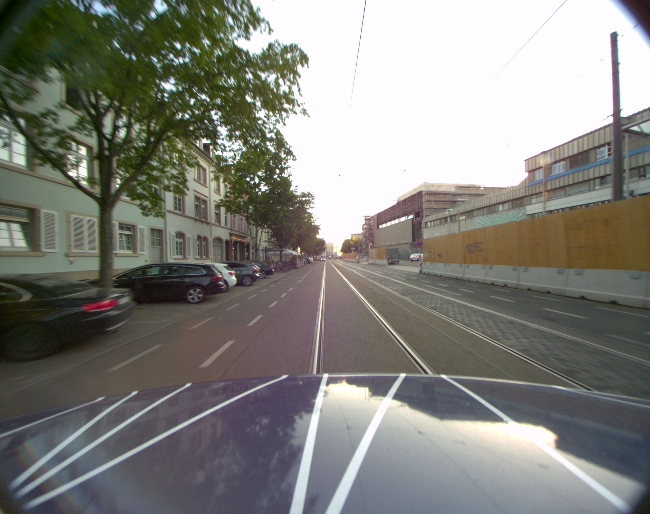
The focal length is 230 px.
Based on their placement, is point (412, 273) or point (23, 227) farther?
point (412, 273)

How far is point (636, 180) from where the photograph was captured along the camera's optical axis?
24.8 meters

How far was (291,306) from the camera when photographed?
316 inches

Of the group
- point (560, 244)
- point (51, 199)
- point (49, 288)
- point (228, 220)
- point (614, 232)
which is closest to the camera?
point (49, 288)

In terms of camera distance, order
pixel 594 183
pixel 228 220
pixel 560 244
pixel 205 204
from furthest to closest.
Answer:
pixel 594 183, pixel 228 220, pixel 205 204, pixel 560 244

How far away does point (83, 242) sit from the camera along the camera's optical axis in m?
9.99

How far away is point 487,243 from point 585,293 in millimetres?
4894

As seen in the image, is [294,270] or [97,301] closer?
[97,301]

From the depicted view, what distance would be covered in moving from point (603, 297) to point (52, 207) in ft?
64.0

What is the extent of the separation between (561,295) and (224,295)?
501 inches

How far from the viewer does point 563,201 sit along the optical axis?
31.2 meters

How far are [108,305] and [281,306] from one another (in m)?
4.65

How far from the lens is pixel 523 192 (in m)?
36.4

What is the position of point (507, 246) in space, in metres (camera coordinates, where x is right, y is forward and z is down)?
(8.47, 10.66, -0.60)

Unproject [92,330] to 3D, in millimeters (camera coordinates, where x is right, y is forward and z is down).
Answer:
(-4110, 4008, 1251)

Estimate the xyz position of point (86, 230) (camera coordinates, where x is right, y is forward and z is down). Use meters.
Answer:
(-10.68, 10.16, -1.31)

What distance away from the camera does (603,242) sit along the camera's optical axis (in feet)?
22.9

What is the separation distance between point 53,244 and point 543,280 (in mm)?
19206

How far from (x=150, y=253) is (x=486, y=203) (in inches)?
2024

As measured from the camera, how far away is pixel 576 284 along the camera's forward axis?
25.5 ft

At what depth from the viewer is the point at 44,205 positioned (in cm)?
868

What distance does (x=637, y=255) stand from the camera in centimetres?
624
